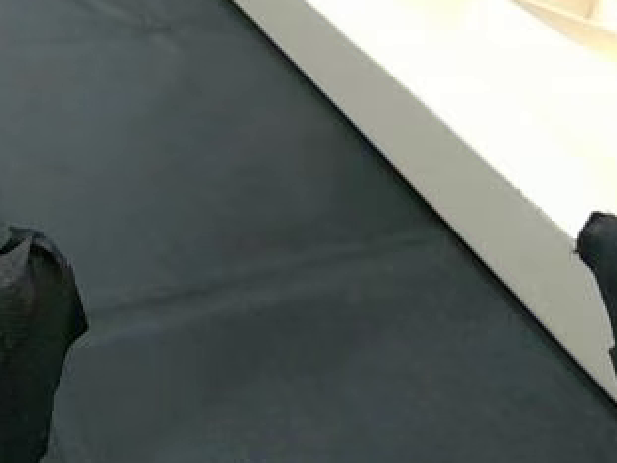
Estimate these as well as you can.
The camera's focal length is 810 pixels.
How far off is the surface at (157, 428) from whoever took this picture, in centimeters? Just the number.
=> 20.7
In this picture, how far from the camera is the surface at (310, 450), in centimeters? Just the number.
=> 21.1
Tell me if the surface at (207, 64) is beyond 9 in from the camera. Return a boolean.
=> true
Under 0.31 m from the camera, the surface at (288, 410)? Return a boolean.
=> true
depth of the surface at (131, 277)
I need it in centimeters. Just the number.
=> 25.1
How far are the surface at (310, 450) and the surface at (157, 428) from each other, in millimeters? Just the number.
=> 40
